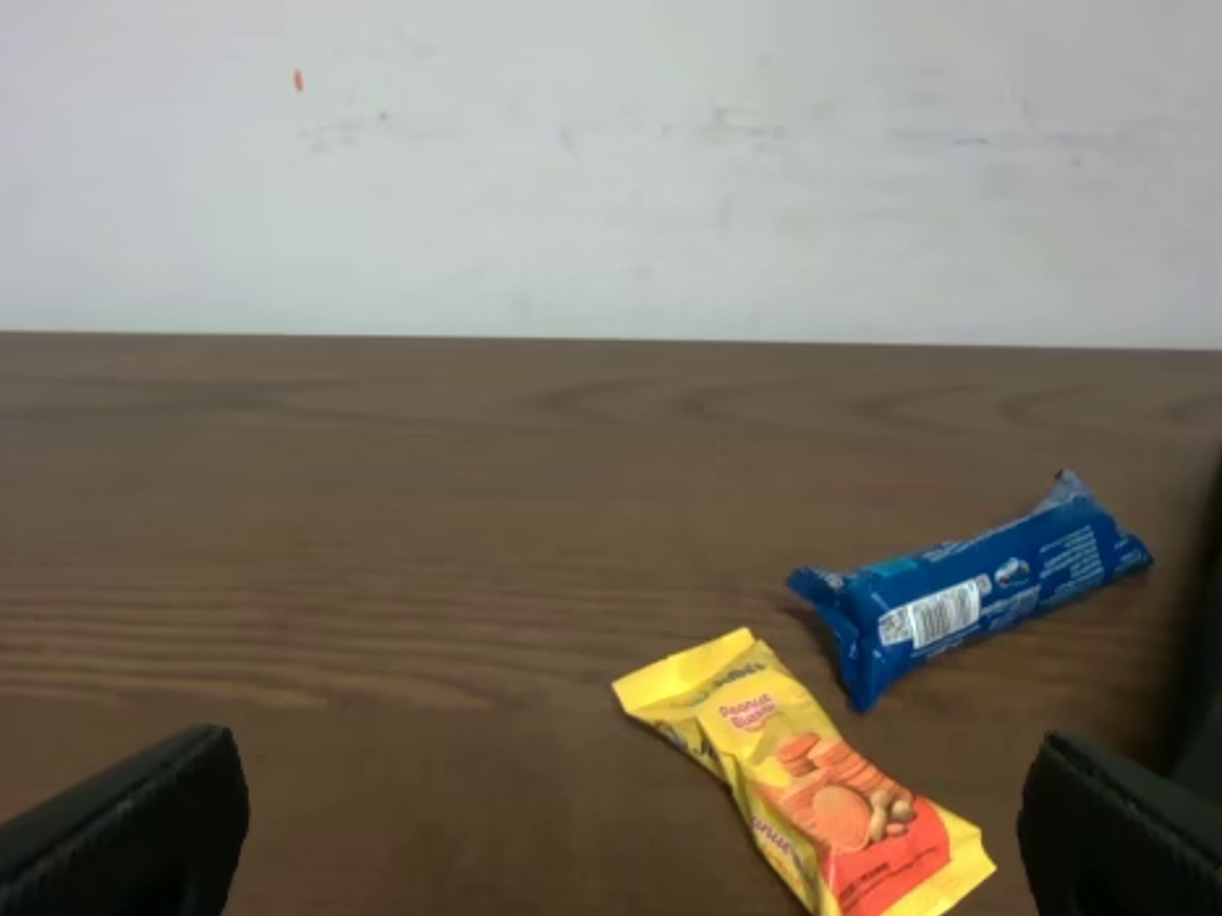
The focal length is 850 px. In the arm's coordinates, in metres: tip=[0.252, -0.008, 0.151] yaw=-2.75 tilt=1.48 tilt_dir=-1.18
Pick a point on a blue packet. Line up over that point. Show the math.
Blue packet: at (943, 598)
Going straight down, the gripper lands: below the image
Gap right in the image ~ 0.123 m
Gap up in the image ~ 0.183 m
Image right, in the arm's axes = (cos(yaw), sin(yaw)) = (cos(-2.75), sin(-2.75)) = (-0.924, -0.382)
Image up, in the arm's axes = (-sin(yaw), cos(yaw)) = (0.382, -0.924)
Move = gap right * image right + gap up * image up = 0.123 * (-0.924, -0.382) + 0.183 * (0.382, -0.924) = (-0.044, -0.216) m
Goal = tip + move = (0.252, -0.008) + (-0.044, -0.216) = (0.208, -0.224) m
Distance to move = sqrt((-0.044)**2 + (-0.216)**2) = 0.220 m
Already lined up (within 0.02 m)? 0.220 >= 0.02, so no
